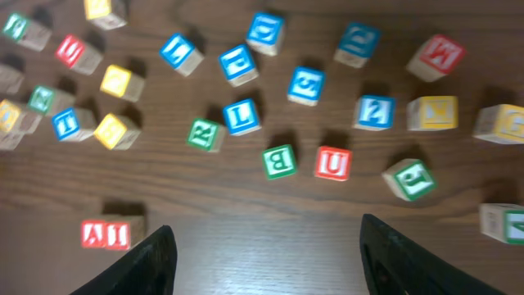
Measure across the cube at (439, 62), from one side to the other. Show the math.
Physical size ≈ 3.5 cm
Edges: (421, 47), (451, 71)
Size in the image = √((451 - 421)² + (71 - 47)²) = 38 px
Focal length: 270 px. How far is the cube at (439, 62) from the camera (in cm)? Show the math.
Depth = focal length × physical size / size in the image = 270 × 3.5 / 38 = 24.9 cm
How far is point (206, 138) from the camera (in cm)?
28.3
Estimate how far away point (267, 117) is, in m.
0.30
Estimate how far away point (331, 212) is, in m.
0.29
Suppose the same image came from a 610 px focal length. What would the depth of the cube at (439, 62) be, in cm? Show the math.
Depth = focal length × physical size / size in the image = 610 × 3.5 / 38 = 56.2 cm
